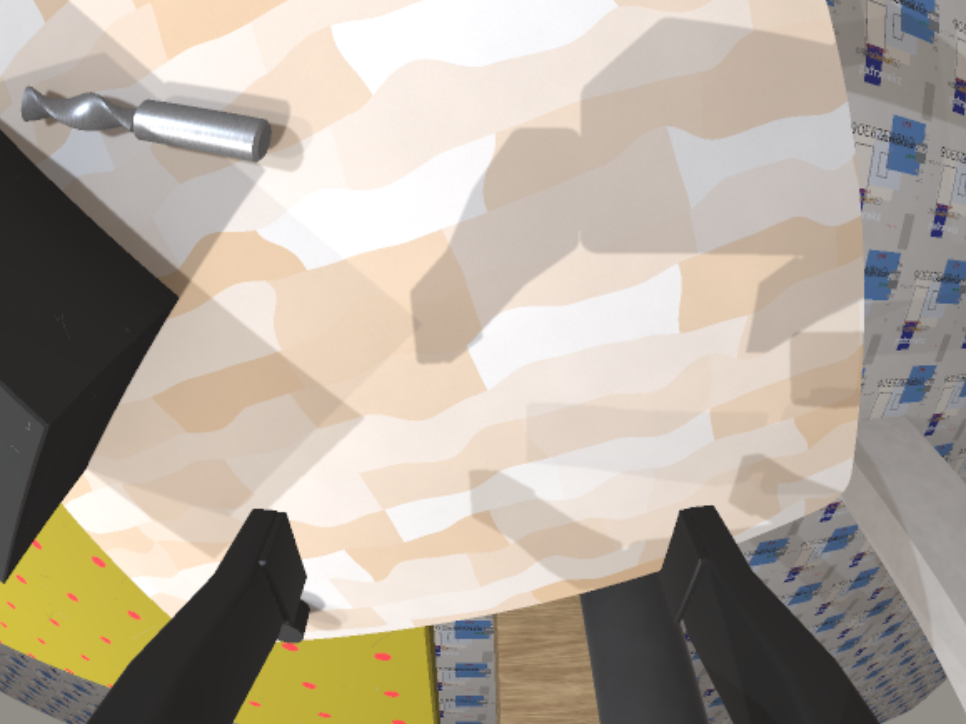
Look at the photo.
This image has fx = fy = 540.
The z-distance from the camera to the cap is 0.205 m.
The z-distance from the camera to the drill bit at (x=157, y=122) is 0.117 m.
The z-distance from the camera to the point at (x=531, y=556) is 0.201 m.
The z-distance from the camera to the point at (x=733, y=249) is 0.143 m.
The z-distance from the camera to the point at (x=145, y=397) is 0.170 m.
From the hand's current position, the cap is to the left.
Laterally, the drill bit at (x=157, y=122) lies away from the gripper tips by 0.086 m left.
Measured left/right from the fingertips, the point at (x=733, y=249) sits 0.074 m right.
